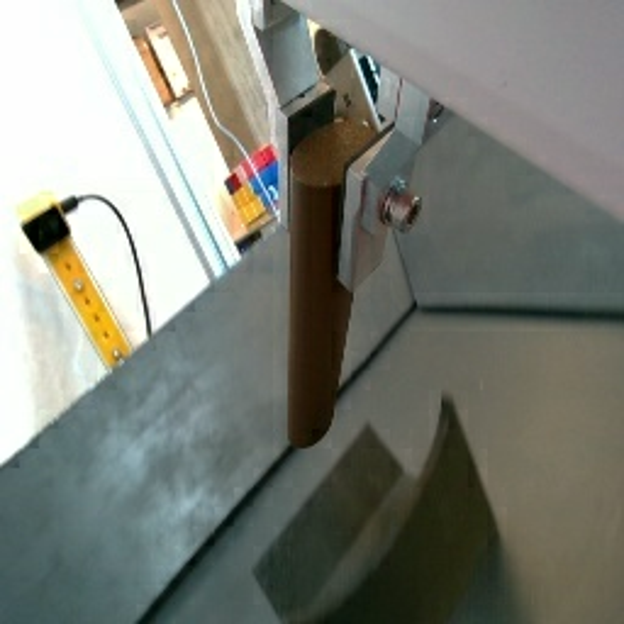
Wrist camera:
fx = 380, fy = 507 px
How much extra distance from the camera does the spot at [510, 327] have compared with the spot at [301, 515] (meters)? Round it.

0.08 m.

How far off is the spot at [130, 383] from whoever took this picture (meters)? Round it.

0.45 m.

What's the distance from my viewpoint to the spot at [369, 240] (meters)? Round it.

0.12 m.

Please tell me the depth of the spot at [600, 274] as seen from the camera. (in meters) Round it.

0.30 m.

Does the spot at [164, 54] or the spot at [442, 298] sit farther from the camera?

The spot at [164, 54].

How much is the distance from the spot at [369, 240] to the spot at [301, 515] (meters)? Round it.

0.20 m.

